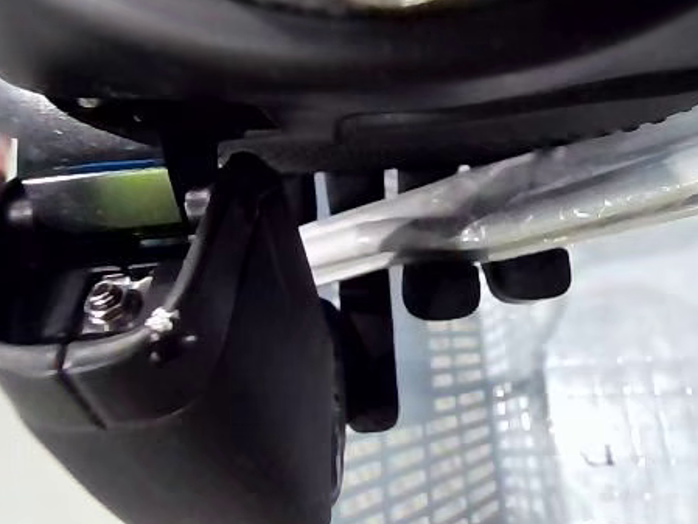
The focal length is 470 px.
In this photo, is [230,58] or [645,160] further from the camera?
[645,160]

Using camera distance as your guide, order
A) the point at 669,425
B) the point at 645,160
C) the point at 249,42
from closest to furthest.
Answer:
the point at 249,42 < the point at 645,160 < the point at 669,425

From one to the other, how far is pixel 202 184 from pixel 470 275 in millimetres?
76

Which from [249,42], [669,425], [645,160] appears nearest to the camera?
[249,42]

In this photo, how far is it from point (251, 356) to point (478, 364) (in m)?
0.324

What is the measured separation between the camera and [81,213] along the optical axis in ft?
0.207

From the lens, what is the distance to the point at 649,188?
0.087 m

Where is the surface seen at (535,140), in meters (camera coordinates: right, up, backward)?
(0.032, 0.021, -0.080)

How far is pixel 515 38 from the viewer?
2.01 inches

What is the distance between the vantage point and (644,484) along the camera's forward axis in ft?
0.963

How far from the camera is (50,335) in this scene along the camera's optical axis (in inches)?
2.39

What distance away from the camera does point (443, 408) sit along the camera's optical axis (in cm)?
33.4

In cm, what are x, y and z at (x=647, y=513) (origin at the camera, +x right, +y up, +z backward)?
(17.7, -14.9, -29.0)

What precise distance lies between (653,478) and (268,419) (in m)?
0.315

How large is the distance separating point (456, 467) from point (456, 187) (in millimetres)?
291

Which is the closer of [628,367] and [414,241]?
[414,241]

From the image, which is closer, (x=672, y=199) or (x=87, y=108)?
(x=87, y=108)

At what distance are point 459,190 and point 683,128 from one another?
41mm

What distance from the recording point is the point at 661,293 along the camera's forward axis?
0.290 metres

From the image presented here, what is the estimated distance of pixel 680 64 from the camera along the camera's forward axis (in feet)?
0.190

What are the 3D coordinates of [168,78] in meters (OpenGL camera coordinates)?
(-0.020, 0.021, -0.051)

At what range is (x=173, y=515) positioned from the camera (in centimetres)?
6.8

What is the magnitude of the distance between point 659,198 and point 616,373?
9.91 inches
